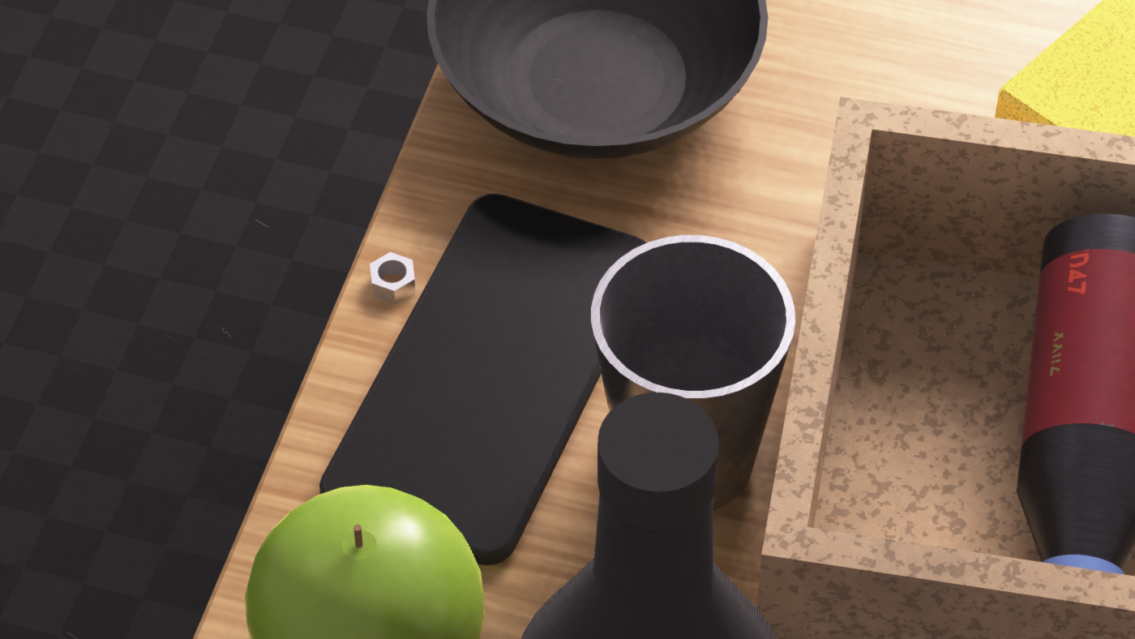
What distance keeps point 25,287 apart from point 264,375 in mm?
183

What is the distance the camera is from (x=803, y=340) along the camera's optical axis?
1088 millimetres

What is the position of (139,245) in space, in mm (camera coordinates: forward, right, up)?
(2195, -296, 51)

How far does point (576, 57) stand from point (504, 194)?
7.2 centimetres

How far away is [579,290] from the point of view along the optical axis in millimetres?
1185

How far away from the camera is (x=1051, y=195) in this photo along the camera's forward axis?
115.6 centimetres

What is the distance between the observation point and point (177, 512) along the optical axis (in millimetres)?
2063

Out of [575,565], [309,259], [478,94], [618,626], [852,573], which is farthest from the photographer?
[309,259]

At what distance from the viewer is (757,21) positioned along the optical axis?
1227 mm

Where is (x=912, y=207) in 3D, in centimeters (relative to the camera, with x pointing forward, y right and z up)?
(117.5, 12.8, 4.2)

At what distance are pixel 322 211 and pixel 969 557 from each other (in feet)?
4.019

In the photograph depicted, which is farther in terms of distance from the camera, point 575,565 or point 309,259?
point 309,259

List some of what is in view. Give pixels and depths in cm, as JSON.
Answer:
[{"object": "bottle", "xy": [1082, 397], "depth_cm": 108.8}, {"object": "phone", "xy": [487, 372], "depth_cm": 116.3}]

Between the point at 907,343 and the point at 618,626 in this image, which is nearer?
the point at 618,626

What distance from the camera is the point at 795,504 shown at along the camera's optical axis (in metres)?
1.048

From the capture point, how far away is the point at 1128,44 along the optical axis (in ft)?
3.996

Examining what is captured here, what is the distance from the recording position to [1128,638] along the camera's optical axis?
3.400ft

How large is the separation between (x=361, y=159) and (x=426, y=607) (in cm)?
122.6
